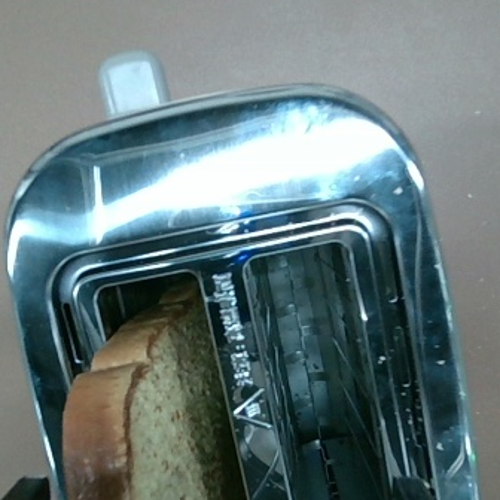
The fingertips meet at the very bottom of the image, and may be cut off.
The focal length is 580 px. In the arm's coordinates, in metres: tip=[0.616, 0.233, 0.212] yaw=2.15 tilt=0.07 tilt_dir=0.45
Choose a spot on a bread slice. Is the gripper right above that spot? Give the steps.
Bread slice: pixel (151, 462)
Going straight down, the gripper lands at: (231, 429)
Error right in the image: about -0.023 m
Error up in the image: about 0.004 m
Image right, in the arm's axes = (cos(yaw), sin(yaw)) = (cos(2.15), sin(2.15)) = (-0.547, 0.837)
Image up, in the arm's axes = (-sin(yaw), cos(yaw)) = (-0.837, -0.547)
Move = error right * image right + error up * image up = -0.023 * (-0.547, 0.837) + 0.004 * (-0.837, -0.547) = (0.009, -0.021) m
New position = tip + move = (0.616, 0.233) + (0.009, -0.021) = (0.625, 0.212) m
Distance to move = sqrt(0.009^2 + (-0.021)^2) = 0.023 m
Lined up (within 0.02 m)? 0.023 >= 0.02, so no
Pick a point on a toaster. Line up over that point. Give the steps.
Toaster: pixel (279, 197)
Going straight down, the gripper lands at: (231, 429)
Error right in the image: about 0.018 m
Error up in the image: about 0.082 m
Image right, in the arm's axes = (cos(yaw), sin(yaw)) = (cos(2.15), sin(2.15)) = (-0.547, 0.837)
Image up, in the arm's axes = (-sin(yaw), cos(yaw)) = (-0.837, -0.547)
Move = error right * image right + error up * image up = 0.018 * (-0.547, 0.837) + 0.082 * (-0.837, -0.547) = (-0.078, -0.030) m
New position = tip + move = (0.616, 0.233) + (-0.078, -0.030) = (0.538, 0.203) m
Distance to move = sqrt((-0.078)^2 + (-0.030)^2) = 0.084 m
Lined up already (within 0.02 m)? 0.084 >= 0.02, so no
